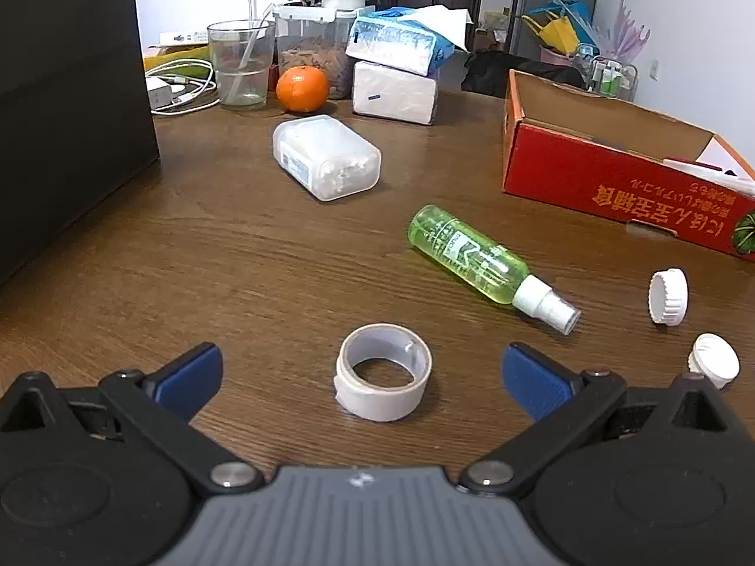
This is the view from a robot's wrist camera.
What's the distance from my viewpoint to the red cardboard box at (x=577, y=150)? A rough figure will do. approximately 35 centimetres
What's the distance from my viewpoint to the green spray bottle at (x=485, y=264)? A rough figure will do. approximately 27 centimetres
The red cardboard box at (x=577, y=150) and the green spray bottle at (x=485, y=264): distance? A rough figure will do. approximately 16 centimetres
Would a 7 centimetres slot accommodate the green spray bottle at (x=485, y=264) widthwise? yes
